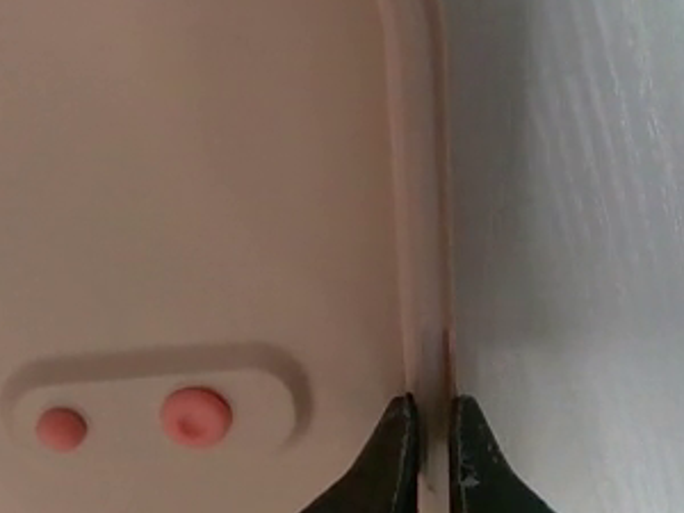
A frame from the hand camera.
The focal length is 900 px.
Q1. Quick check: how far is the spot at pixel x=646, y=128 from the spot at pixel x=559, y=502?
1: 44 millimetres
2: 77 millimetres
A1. 2

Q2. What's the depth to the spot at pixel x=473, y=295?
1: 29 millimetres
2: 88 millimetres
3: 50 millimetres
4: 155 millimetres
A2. 4

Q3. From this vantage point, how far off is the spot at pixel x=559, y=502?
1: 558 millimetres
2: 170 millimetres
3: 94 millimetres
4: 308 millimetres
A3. 2

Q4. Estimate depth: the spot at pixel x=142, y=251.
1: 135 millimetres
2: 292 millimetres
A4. 1

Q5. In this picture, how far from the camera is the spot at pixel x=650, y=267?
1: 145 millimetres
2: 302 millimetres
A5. 1

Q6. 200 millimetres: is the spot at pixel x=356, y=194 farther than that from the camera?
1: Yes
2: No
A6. 2

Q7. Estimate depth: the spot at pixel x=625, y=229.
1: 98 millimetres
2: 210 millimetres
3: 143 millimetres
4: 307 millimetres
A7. 3

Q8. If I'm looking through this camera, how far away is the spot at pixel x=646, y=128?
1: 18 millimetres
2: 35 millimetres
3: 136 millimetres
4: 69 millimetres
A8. 3

